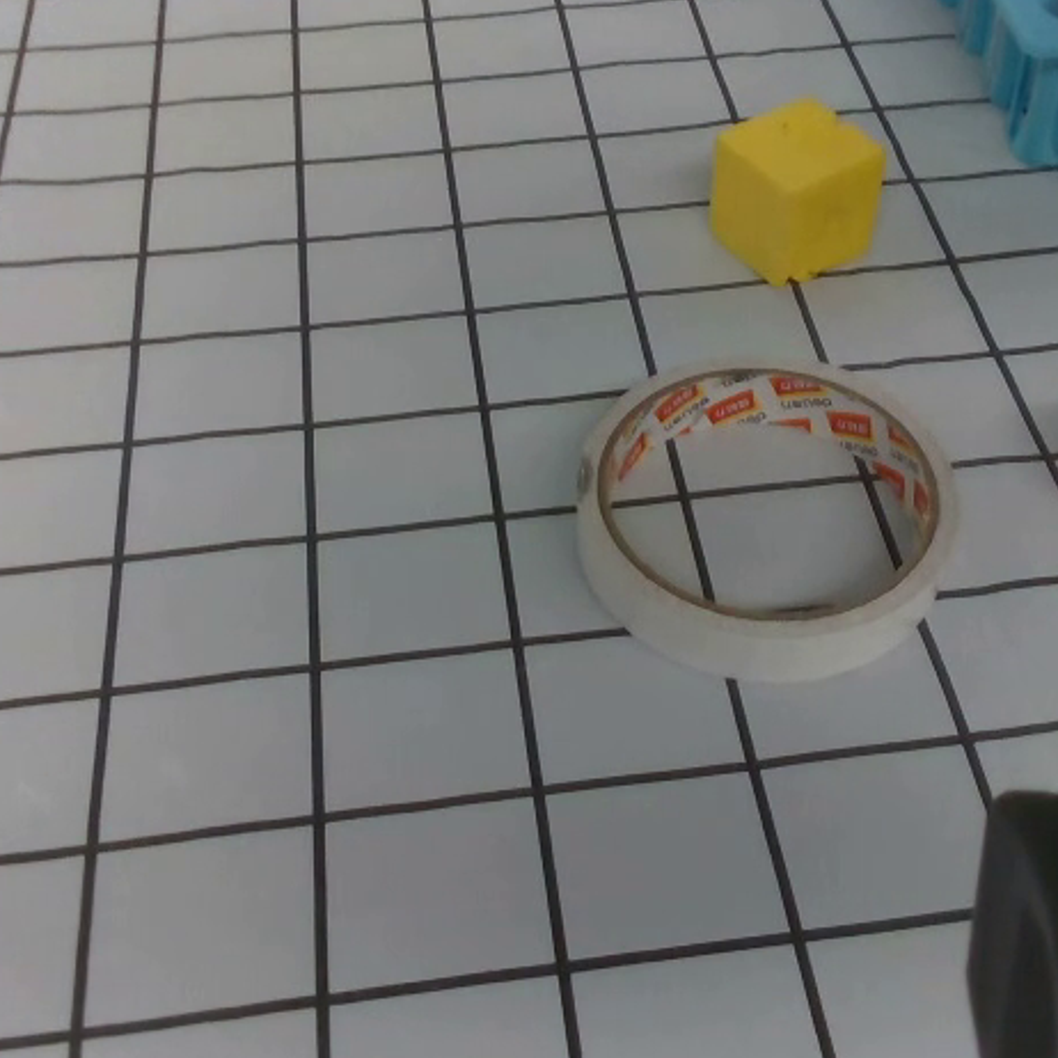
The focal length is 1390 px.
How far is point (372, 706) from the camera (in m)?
0.34
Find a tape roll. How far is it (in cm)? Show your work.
Location: (818, 640)
Edge pixels: (578, 519), (956, 519)
Apparent size = 956 - 578 = 378 px
True size ≈ 9.4 cm
Depth = focal length · true size / apparent size = 1390 · 9.4 / 378 = 34.6 cm
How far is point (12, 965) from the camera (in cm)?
29.7
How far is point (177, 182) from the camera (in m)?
0.48
